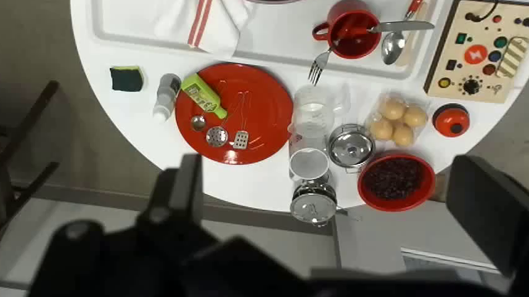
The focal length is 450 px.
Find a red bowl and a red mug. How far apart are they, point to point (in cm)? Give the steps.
Red bowl: pixel (384, 204), depth ≈ 96.8 cm
Red mug: pixel (351, 20), depth ≈ 78.4 cm
Offset in the image plane ≈ 37.4 cm
Depth offset = 96.8 - 78.4 = 18.4 cm
Distance = √(offset in the image plane² + depth offset²) = √(37.4² + 18.4²) = 41.7 cm
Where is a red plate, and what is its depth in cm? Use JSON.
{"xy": [255, 98], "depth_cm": 93.5}
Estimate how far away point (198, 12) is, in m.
0.831
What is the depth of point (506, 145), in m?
1.776
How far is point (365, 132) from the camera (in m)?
0.929
